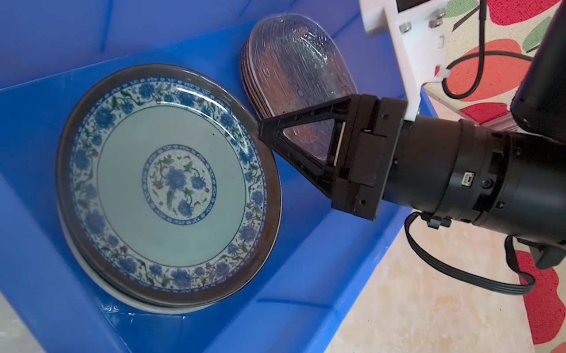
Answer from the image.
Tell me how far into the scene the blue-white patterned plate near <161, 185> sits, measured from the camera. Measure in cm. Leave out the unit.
19.8
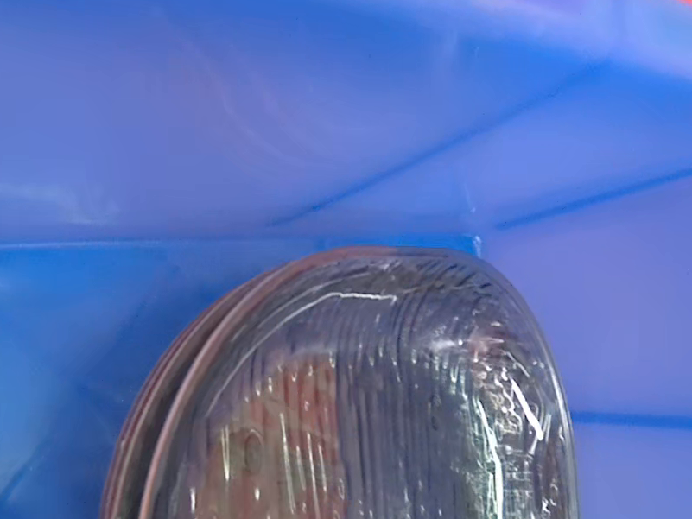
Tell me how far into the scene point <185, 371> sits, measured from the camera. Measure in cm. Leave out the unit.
11.2
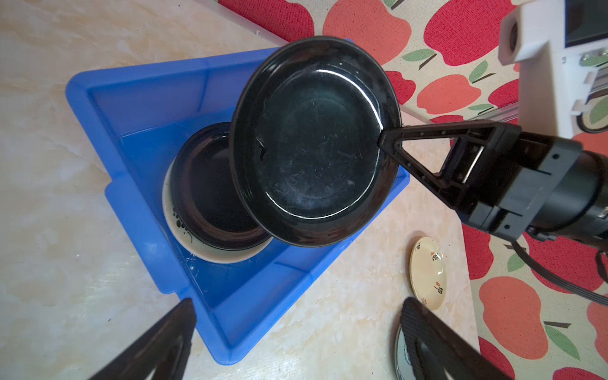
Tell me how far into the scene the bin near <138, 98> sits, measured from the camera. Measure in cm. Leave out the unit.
19.4
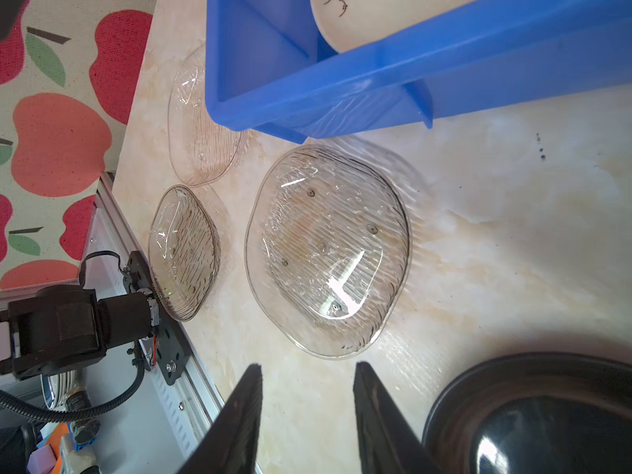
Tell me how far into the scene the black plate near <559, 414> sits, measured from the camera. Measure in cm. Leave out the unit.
14.2
